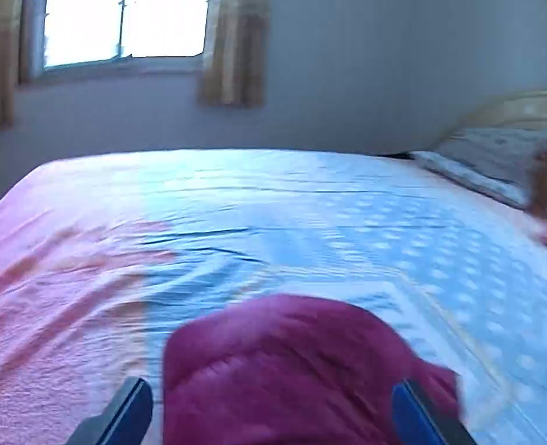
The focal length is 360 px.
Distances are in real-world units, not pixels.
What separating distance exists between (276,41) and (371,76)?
2.071 feet

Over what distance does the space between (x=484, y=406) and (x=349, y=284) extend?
0.262 m

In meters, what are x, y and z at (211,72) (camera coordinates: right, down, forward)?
(-0.321, -0.810, 1.772)

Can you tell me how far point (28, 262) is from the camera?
0.463 m

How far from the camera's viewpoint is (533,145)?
3.672 ft

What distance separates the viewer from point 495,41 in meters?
1.359

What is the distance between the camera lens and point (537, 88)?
3.894 ft

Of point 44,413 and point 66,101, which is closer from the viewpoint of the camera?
point 44,413

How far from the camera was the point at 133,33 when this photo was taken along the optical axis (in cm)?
172.5

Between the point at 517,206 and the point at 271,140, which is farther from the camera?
the point at 271,140

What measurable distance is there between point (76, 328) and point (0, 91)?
1770mm

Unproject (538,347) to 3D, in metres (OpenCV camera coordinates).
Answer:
(0.390, 0.161, 0.390)

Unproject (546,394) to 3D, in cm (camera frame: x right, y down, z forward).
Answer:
(34.9, 19.5, 31.0)

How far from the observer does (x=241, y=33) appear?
5.500 feet

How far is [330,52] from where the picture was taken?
1941mm

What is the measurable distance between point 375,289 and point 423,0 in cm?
213.8

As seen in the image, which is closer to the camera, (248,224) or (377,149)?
(248,224)

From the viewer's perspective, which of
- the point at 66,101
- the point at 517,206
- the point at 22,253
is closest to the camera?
the point at 22,253

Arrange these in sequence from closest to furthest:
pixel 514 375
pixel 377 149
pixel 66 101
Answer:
pixel 514 375
pixel 66 101
pixel 377 149

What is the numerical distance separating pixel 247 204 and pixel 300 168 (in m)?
0.368

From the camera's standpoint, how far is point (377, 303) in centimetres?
47.4

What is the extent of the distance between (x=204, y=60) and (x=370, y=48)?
39.57 inches

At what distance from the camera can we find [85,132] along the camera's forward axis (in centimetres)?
174.2
